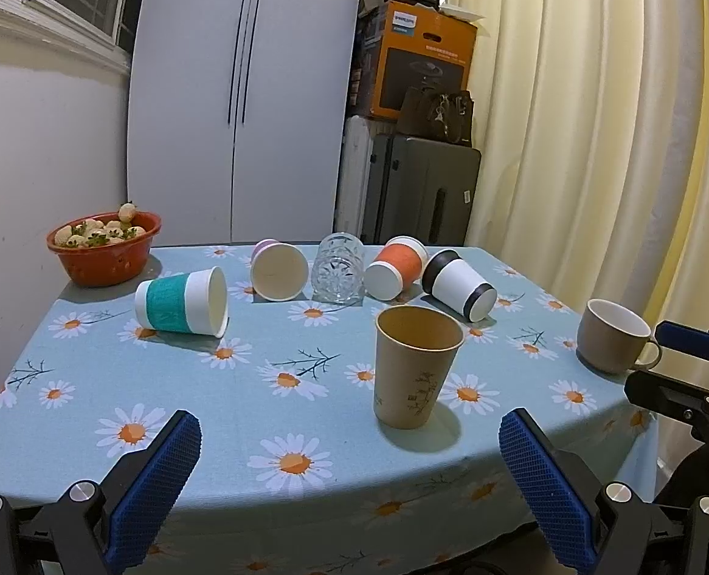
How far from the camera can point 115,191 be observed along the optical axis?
4.519 ft

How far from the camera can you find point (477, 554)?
0.530 meters

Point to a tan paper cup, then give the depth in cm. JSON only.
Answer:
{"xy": [415, 368], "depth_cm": 26.5}

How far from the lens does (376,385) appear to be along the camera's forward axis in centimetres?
29.9

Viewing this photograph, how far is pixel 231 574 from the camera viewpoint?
246 mm

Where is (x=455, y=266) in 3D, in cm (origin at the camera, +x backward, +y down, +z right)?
(-50.0, -2.9, 13.8)

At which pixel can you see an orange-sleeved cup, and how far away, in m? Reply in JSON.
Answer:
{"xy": [396, 266], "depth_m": 0.502}

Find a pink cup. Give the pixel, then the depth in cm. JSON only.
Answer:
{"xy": [277, 269], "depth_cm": 46.9}

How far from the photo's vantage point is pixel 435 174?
137.5 centimetres

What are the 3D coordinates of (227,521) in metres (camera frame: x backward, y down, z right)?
(-0.214, 0.162, -0.089)

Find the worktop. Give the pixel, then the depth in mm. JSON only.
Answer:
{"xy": [204, 390], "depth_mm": 309}

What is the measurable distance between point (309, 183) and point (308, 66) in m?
0.576

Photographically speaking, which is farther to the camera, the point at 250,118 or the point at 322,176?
the point at 322,176

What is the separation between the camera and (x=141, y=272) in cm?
50.7

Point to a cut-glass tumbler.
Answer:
(340, 275)

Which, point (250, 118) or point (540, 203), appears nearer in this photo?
point (540, 203)

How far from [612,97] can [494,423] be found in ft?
3.474

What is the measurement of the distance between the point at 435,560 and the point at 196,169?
169.6 centimetres

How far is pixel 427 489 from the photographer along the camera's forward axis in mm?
271

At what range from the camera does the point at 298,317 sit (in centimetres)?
45.3

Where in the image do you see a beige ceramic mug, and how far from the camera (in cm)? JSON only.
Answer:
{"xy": [613, 336], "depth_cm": 37.3}

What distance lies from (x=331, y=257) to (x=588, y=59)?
1.139 metres

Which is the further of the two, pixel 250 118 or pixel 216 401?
pixel 250 118
